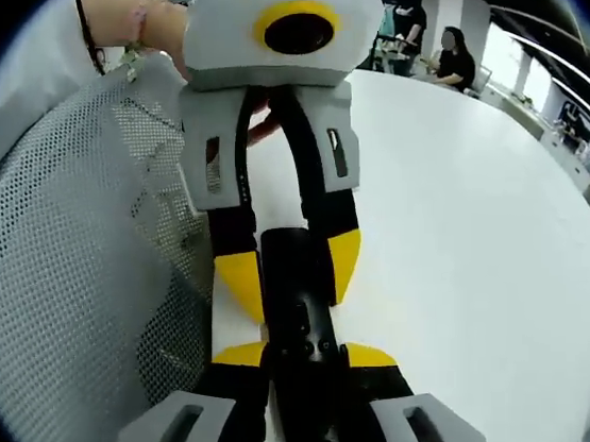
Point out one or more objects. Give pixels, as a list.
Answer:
- seated person [453, 61]

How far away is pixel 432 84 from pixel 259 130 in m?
0.826

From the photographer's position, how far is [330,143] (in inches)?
4.65

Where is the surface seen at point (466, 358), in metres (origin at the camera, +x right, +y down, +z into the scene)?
(0.126, 0.100, 0.106)

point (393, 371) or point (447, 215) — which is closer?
point (393, 371)

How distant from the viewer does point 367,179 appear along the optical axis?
227 mm

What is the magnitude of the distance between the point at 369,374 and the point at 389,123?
356 millimetres

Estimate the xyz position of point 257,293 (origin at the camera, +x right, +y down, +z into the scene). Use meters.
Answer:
(-0.021, 0.040, 0.119)

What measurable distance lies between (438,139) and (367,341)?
1.100 ft

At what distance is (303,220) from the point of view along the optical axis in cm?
19.3

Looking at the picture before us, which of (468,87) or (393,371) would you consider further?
(468,87)

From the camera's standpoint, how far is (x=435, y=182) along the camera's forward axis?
22.7 cm

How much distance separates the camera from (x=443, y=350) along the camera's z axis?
0.375ft

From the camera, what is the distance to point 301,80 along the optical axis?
10.1cm

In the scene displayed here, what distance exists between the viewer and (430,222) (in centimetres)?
18.9

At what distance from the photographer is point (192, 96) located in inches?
3.67

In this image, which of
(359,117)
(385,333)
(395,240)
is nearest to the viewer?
(385,333)

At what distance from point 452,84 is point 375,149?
1.744 m
